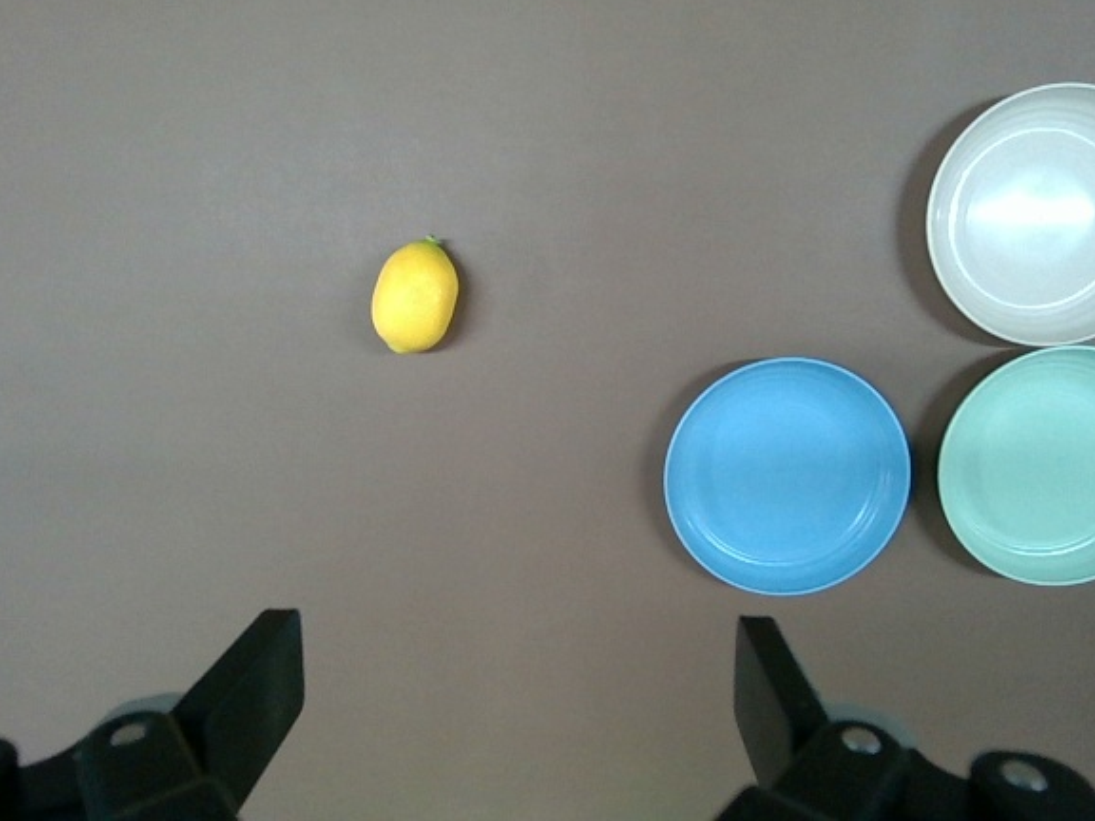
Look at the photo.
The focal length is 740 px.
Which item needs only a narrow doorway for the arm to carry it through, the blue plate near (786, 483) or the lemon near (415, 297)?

The lemon.

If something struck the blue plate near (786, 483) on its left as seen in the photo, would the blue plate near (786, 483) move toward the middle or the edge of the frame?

The edge.

